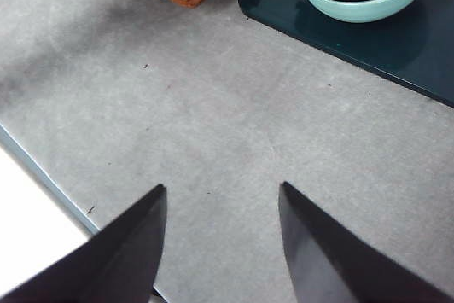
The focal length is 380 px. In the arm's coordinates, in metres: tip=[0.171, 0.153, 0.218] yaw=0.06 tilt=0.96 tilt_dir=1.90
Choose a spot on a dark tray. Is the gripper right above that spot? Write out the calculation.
Dark tray: at (429, 49)
Going straight down, the gripper lands at: (314, 275)
Offset right in the image ~ 0.116 m
Offset up in the image ~ 0.170 m
Image right, in the arm's axes = (cos(yaw), sin(yaw)) = (cos(0.06), sin(0.06)) = (0.998, 0.060)
Image up, in the arm's axes = (-sin(yaw), cos(yaw)) = (-0.060, 0.998)
Move = offset right * image right + offset up * image up = 0.116 * (0.998, 0.060) + 0.170 * (-0.060, 0.998) = (0.106, 0.177) m
Goal = tip + move = (0.171, 0.153) + (0.106, 0.177) = (0.277, 0.330) m
Distance to move = sqrt(0.106**2 + 0.177**2) = 0.206 m
Lined up (within 0.02 m)? 0.206 >= 0.02, so no
